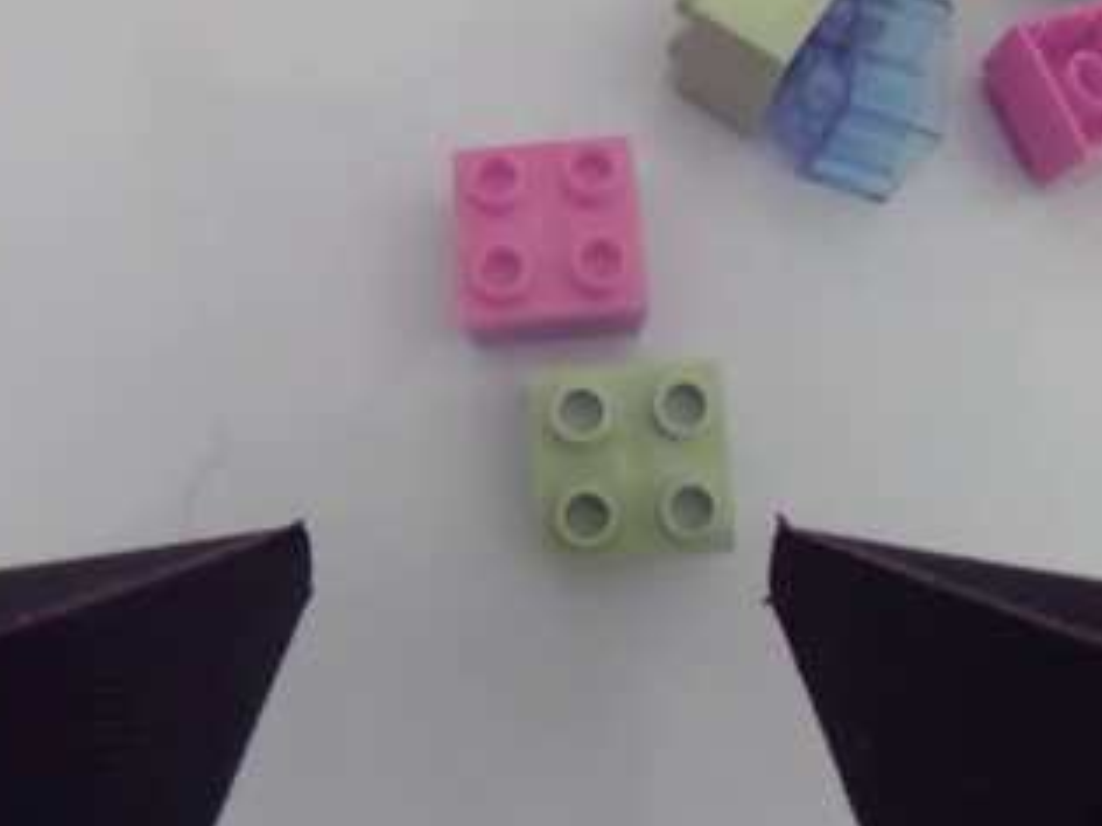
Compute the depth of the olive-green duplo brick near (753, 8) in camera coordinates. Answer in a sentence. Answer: In camera coordinates, the olive-green duplo brick near (753, 8) has a depth of 0.125m.
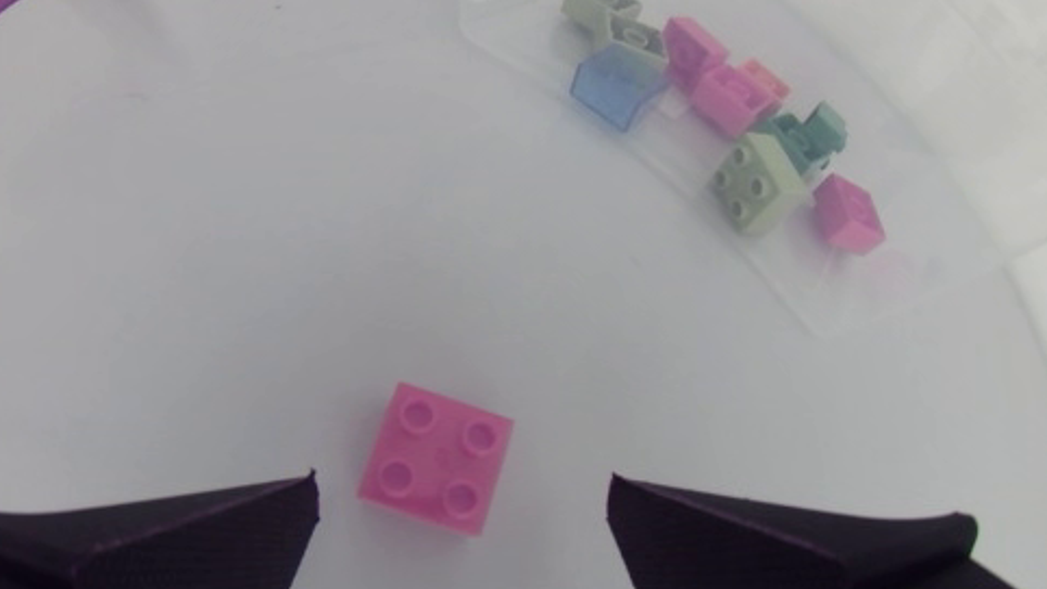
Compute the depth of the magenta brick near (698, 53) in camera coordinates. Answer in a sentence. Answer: In camera coordinates, the magenta brick near (698, 53) has a depth of 0.192m.
